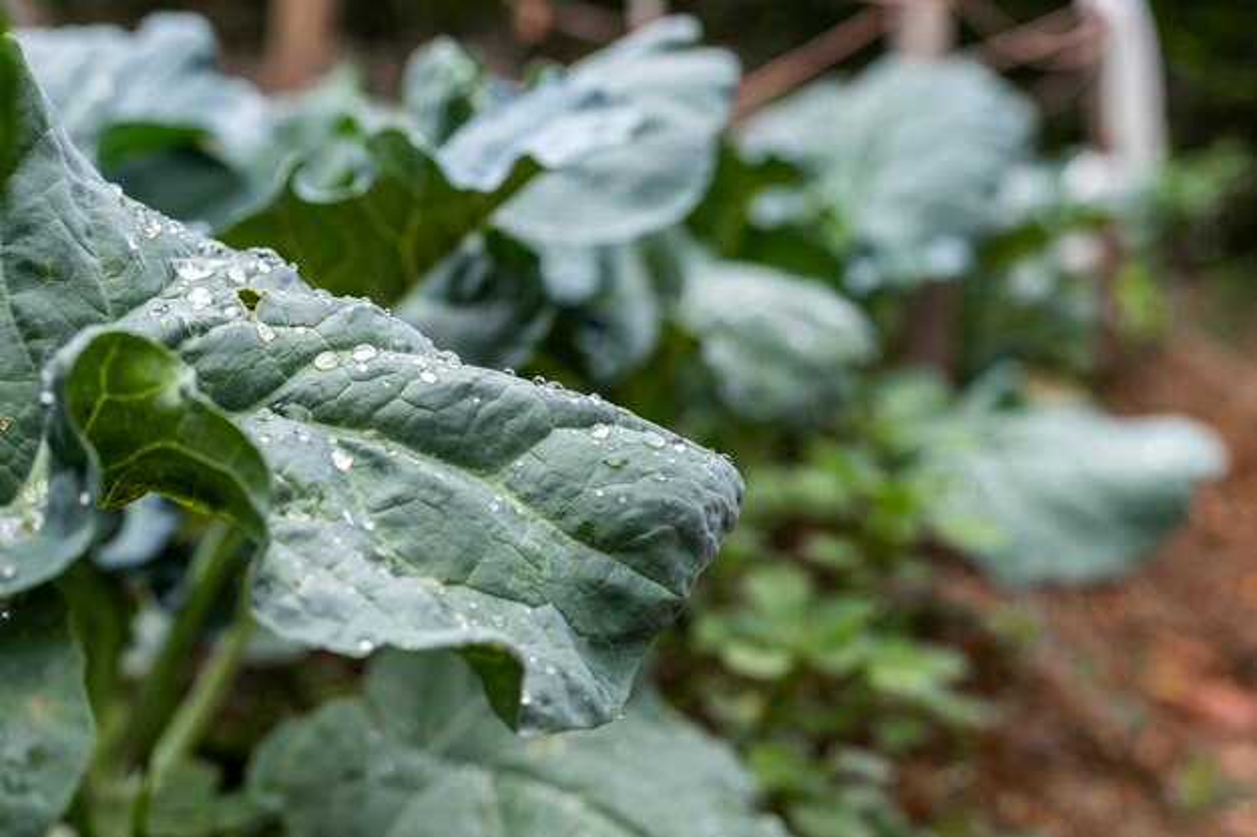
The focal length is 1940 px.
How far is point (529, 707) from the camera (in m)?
0.45
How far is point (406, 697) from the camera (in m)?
0.64
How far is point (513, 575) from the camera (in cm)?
47.0
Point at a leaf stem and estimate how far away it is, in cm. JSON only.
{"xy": [179, 639], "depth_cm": 68.6}
